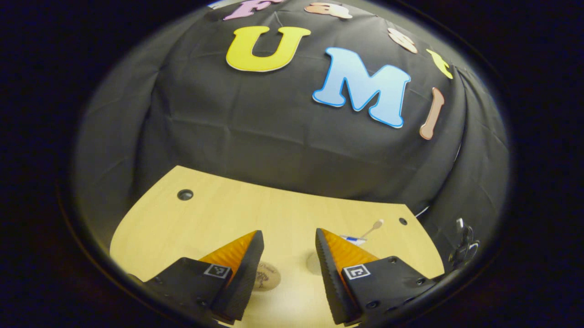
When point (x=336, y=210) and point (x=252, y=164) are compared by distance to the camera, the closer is point (x=336, y=210).
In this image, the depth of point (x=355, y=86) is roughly 48.7 cm.
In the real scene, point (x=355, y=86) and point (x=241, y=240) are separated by 67.2 cm, point to point.
